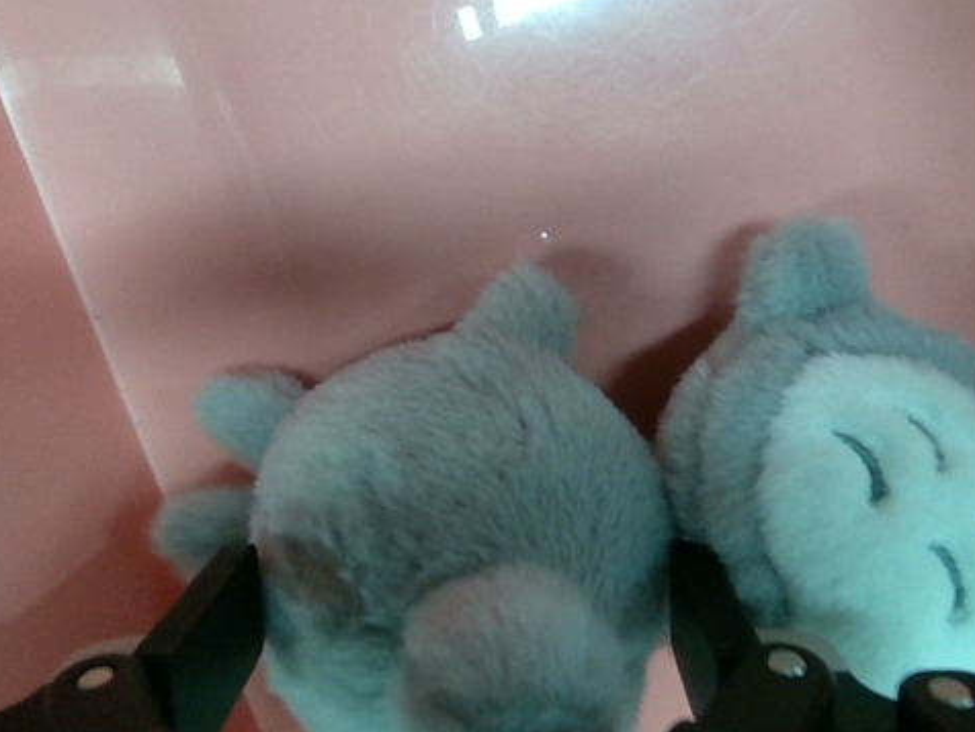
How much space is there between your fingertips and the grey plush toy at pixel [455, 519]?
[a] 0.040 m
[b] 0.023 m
a
